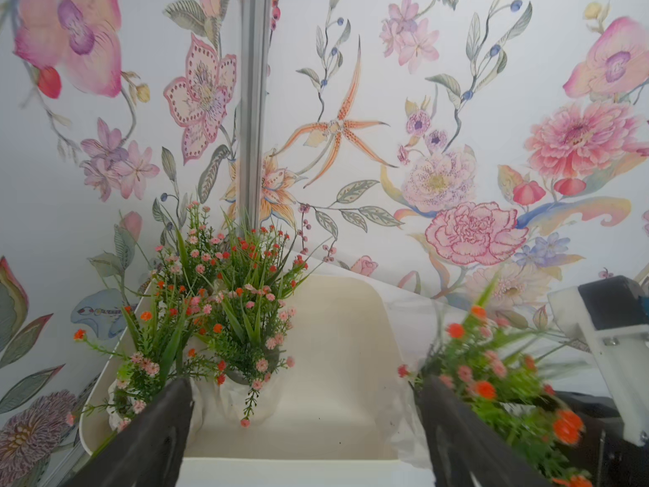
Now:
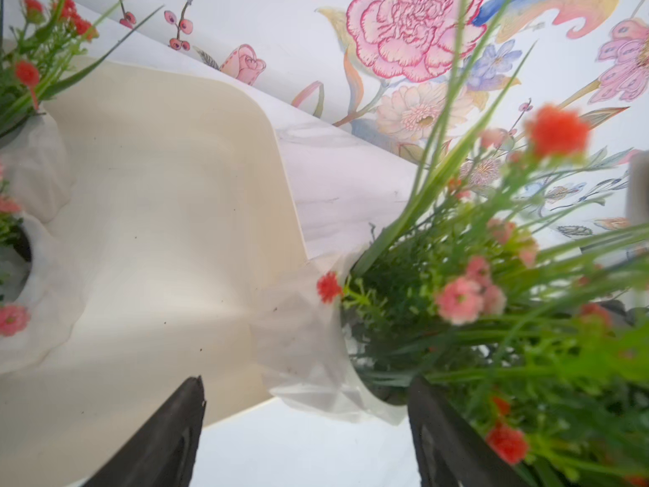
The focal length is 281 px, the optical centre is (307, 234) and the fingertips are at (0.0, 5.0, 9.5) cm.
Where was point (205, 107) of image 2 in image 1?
[343, 291]
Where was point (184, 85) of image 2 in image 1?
[334, 281]
